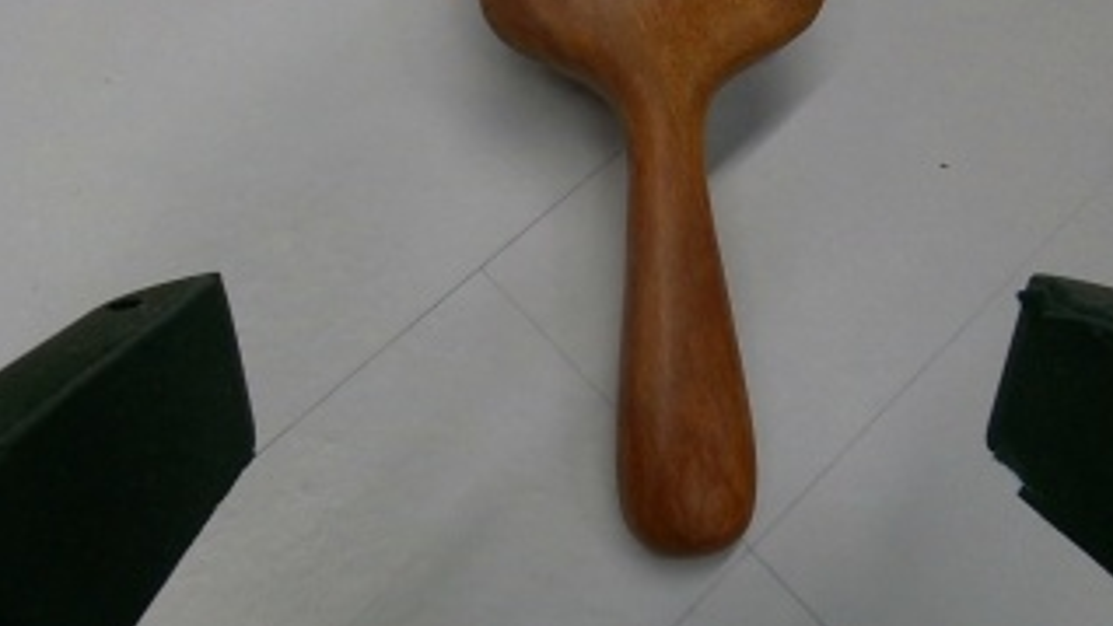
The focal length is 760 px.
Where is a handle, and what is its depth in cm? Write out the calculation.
Position in the image: (687, 459)
Edges: (687, 103), (687, 554)
Apparent size = 554 − 103 = 451 px
Real size ≈ 9.8 cm
Depth = focal length × real size / apparent size = 760 × 9.8 / 451 = 16.5 cm
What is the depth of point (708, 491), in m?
0.159
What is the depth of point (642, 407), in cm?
16.4
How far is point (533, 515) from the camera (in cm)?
17.4
